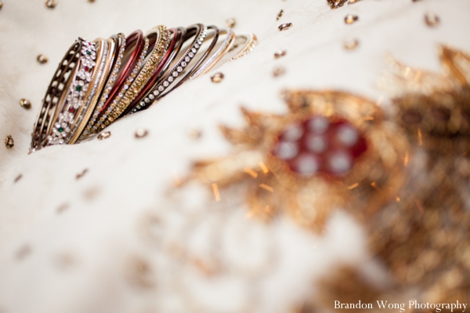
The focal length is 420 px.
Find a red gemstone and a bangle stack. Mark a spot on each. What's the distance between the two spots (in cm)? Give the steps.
Red gemstone: pixel (320, 146), depth ≈ 14.5 cm
Bangle stack: pixel (124, 77), depth ≈ 22.8 cm
Gap across the image ≈ 9.7 cm
Depth gap = 22.8 - 14.5 = 8.3 cm
Total distance = sqrt(gap across the image^2 + depth gap^2) = sqrt(9.7^2 + 8.3^2) = 12.8 cm
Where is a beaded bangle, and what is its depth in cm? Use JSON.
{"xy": [55, 94], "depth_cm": 22.8}
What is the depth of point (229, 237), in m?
0.143
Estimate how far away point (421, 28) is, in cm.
15.9
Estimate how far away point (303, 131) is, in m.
0.148
